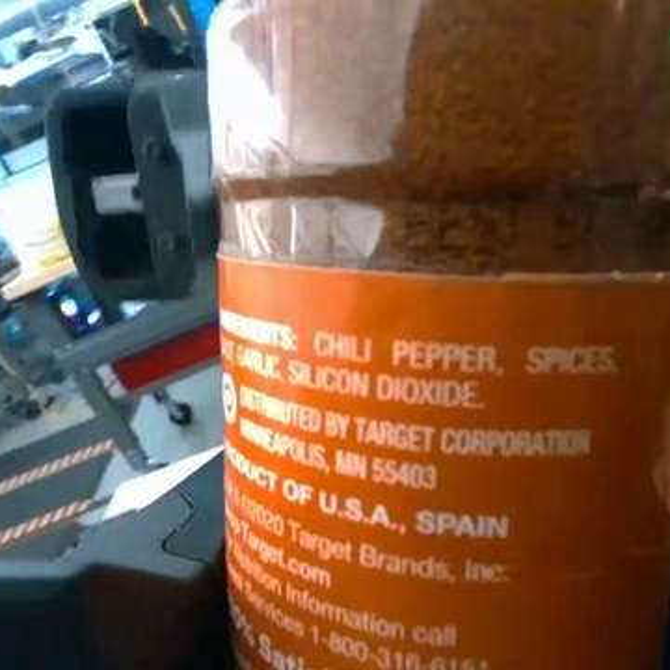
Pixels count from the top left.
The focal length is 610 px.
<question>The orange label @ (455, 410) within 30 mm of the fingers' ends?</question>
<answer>no</answer>
